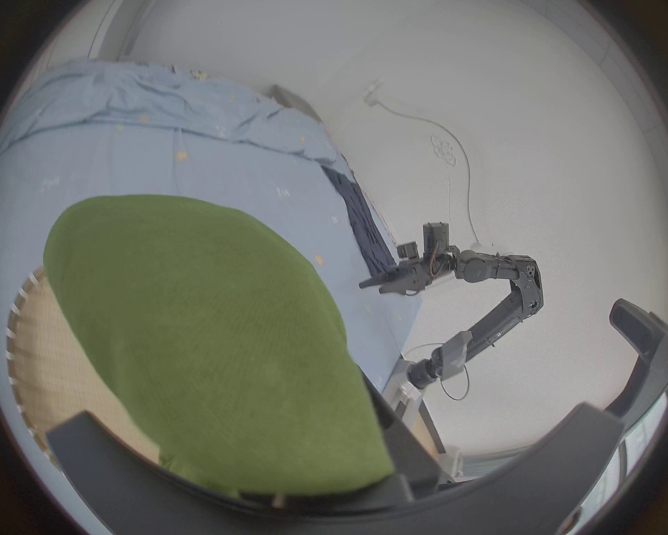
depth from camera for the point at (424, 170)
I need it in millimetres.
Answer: 918 millimeters
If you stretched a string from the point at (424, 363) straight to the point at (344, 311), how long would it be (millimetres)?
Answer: 312 millimeters
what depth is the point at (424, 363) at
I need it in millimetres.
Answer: 491 millimeters
